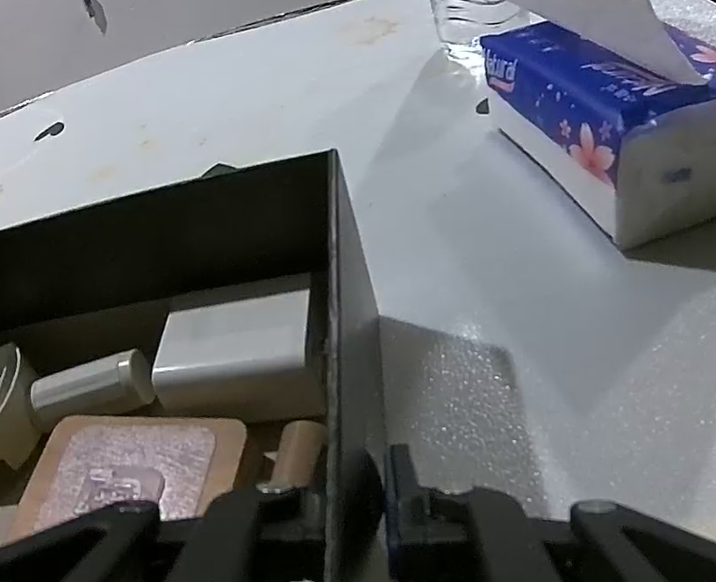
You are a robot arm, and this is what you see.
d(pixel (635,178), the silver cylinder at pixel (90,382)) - 19.7 cm.
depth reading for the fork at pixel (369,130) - Not in the image.
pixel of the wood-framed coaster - (135,470)
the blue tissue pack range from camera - 19.7 cm.
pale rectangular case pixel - (235,348)
